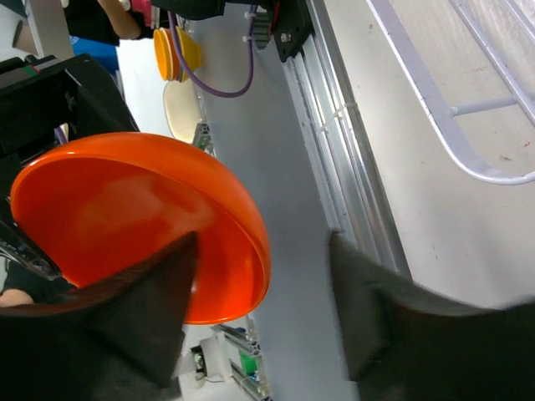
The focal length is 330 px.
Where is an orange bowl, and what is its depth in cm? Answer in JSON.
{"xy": [109, 198], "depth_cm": 15.3}
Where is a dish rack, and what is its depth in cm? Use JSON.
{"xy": [443, 114], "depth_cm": 11.0}
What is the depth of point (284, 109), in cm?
44.8
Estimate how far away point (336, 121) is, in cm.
34.7
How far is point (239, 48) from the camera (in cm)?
56.4
